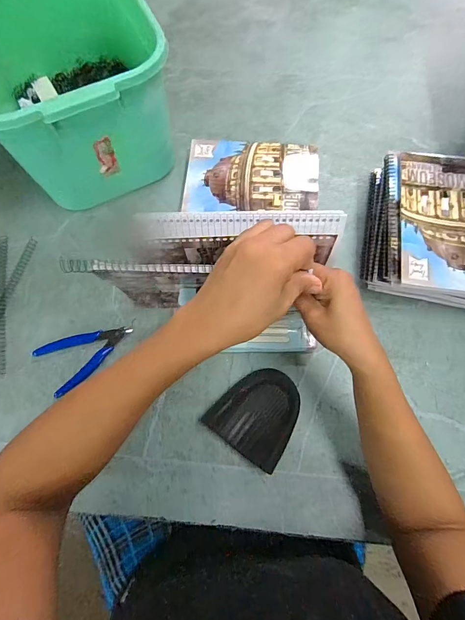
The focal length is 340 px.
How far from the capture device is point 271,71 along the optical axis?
612mm

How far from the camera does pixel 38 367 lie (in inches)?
18.10

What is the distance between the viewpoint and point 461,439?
0.424 metres

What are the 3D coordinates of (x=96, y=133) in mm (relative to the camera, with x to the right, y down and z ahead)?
(-167, -217, 428)

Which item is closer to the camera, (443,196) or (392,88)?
(443,196)

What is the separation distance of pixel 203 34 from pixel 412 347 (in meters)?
0.665

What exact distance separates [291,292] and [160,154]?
37.3 centimetres

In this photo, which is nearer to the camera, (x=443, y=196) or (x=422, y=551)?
(x=422, y=551)

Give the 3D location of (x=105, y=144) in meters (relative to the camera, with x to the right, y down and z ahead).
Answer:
(-0.165, -0.216, 0.451)

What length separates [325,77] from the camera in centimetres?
60.3

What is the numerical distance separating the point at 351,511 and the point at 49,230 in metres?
0.563

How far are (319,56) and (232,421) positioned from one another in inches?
25.55

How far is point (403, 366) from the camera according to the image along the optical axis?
451mm

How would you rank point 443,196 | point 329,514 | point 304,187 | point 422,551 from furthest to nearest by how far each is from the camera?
point 304,187 → point 443,196 → point 329,514 → point 422,551

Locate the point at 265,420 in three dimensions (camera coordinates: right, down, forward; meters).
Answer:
(0.040, 0.136, 0.423)

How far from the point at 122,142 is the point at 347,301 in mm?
366

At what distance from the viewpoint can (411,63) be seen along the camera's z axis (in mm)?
620

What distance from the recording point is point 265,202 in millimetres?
506

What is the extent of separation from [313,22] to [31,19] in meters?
0.491

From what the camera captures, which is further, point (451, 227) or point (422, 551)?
point (451, 227)

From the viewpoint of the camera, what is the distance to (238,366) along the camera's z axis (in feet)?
1.494

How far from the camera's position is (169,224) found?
1.091 ft

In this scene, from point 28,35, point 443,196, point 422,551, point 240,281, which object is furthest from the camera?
point 28,35
